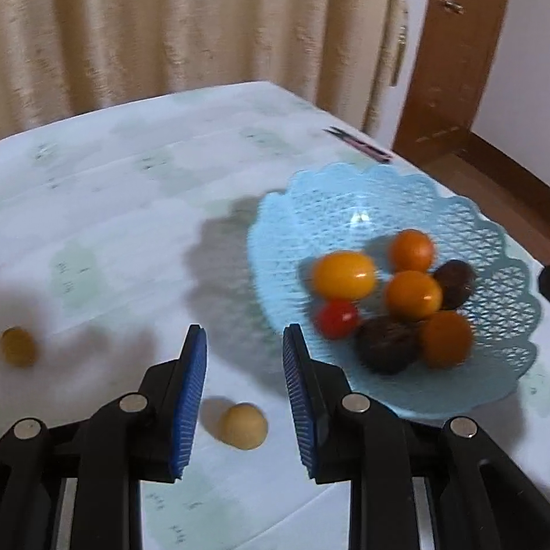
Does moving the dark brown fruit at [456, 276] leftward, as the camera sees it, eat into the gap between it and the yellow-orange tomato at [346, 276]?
Yes
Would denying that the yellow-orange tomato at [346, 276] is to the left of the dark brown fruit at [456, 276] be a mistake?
Yes
